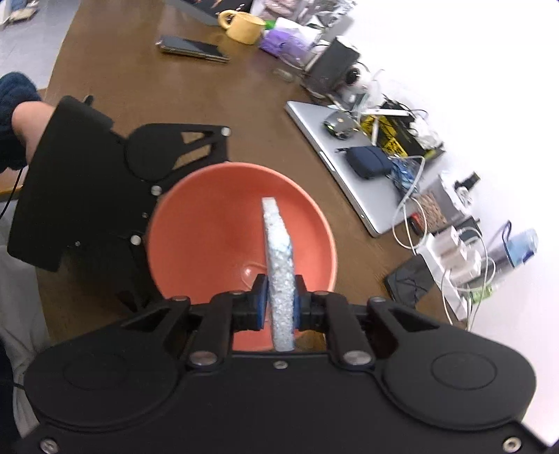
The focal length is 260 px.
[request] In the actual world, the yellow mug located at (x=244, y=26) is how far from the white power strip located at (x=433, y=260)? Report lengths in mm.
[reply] 783
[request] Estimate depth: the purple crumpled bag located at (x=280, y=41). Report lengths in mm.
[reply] 619
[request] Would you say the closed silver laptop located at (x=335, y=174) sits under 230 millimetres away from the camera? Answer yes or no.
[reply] No
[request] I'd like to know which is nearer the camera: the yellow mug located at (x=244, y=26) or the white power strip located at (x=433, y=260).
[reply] white power strip
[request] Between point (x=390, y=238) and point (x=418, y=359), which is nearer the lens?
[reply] point (x=418, y=359)
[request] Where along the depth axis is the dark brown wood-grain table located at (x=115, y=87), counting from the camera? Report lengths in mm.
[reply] 311
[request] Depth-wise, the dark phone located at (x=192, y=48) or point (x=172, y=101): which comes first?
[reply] point (x=172, y=101)
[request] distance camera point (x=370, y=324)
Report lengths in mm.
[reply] 83
